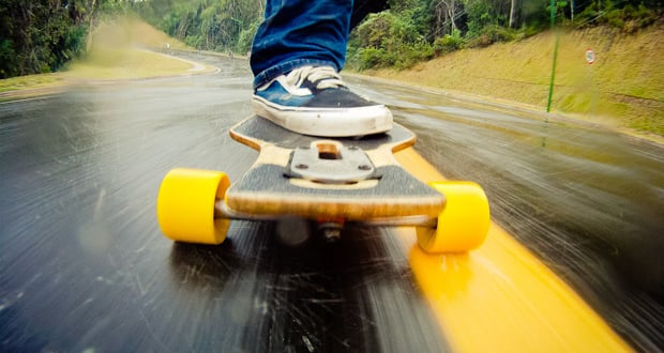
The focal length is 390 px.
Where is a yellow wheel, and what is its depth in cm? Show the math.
Position in the image: (192, 205)
Endpoints: (189, 169), (195, 242)
Apparent size = √((195 − 189)² + (242 − 169)²) = 73 px
Actual size ≈ 7.5 cm
Distance = focal length × actual size ÷ apparent size = 390 × 7.5 ÷ 73 = 40.1 cm
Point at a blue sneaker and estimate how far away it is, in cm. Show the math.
Position in the image: (319, 105)
Endpoints: (255, 92), (391, 120)
Apparent size = √((391 − 255)² + (120 − 92)²) = 139 px
Actual size ≈ 19.7 cm
Distance = focal length × actual size ÷ apparent size = 390 × 19.7 ÷ 139 = 55.3 cm
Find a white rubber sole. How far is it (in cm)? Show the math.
Position in the image: (327, 119)
Endpoints: (254, 111), (391, 124)
Apparent size = √((391 − 254)² + (124 − 111)²) = 138 px
Actual size ≈ 18.4 cm
Distance = focal length × actual size ÷ apparent size = 390 × 18.4 ÷ 138 = 52.0 cm
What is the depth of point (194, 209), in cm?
39.7
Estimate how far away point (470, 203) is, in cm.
40.6
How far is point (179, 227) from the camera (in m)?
0.402
